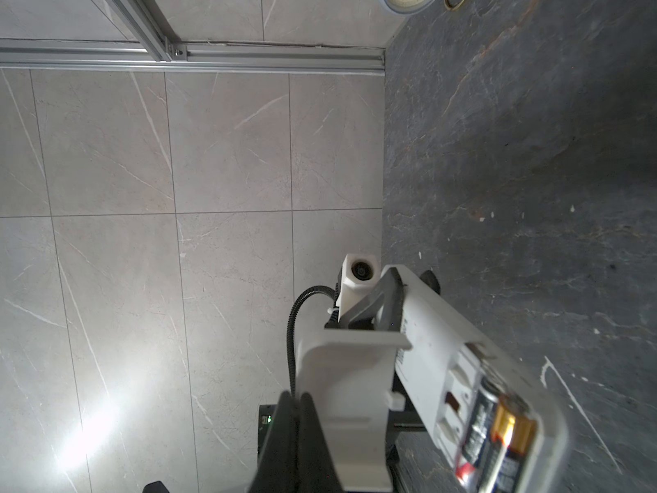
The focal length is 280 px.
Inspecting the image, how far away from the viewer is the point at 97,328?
0.555m

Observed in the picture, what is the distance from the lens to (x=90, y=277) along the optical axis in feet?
1.770

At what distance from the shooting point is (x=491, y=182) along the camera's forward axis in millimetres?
291

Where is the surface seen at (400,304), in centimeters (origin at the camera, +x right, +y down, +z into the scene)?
(3.9, 3.1, 16.2)

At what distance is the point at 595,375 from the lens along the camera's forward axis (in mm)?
209

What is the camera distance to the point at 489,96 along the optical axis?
288 millimetres

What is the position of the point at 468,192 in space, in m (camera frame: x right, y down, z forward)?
(0.151, -0.055, 0.321)

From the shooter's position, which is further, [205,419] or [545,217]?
[205,419]

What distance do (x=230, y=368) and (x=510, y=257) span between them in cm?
59.3

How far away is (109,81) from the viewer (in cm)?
50.1

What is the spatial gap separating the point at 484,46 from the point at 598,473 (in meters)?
0.341

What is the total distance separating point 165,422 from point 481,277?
0.721 m

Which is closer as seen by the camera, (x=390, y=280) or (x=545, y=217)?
(x=390, y=280)

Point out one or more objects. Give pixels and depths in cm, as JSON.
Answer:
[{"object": "remote", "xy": [432, 337], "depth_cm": 13.4}, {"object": "batteries", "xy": [492, 430], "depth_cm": 9.8}]

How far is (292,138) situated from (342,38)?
193mm

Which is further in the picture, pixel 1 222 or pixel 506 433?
pixel 1 222

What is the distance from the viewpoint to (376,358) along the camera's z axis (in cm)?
9.5

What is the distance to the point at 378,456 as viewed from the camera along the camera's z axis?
0.105 m
